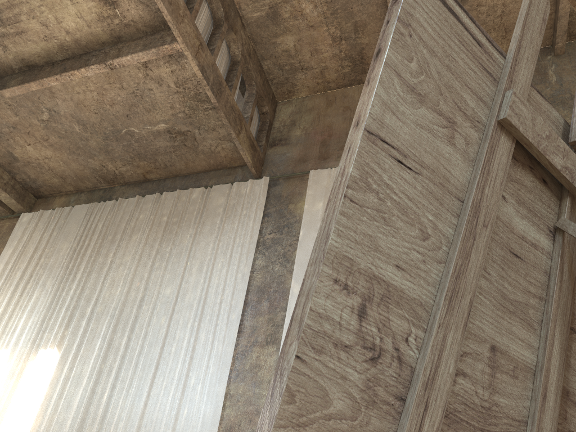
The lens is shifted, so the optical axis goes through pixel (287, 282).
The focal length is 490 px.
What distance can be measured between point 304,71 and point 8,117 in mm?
7225

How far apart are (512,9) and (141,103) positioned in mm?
8093

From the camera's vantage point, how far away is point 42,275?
40.3 feet

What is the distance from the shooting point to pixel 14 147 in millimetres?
12727

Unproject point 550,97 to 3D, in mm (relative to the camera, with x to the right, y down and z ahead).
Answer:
(5323, -3750, 10006)

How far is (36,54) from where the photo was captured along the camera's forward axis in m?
10.2

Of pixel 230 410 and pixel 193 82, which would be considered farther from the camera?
pixel 193 82

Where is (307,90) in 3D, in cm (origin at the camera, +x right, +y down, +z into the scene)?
(51, -491, 1263)

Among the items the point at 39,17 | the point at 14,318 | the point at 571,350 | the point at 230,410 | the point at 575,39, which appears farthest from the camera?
the point at 14,318

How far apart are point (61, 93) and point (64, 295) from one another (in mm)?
4551

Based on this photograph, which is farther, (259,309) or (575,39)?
(575,39)

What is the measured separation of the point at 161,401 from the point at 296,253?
3.82 meters

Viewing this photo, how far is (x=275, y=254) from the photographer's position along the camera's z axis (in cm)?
1027

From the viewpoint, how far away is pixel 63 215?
13.3m

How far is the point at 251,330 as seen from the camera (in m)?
9.46

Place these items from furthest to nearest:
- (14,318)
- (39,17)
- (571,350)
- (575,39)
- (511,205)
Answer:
(14,318)
(575,39)
(39,17)
(571,350)
(511,205)

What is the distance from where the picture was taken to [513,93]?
60 cm

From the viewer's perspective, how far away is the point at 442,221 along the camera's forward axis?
54 cm

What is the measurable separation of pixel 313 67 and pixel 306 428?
12.8 m

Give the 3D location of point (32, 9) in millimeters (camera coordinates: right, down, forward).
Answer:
(-4821, -5159, 9323)

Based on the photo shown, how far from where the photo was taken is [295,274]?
9.59m

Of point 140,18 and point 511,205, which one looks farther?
point 140,18

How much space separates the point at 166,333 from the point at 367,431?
9.80 metres
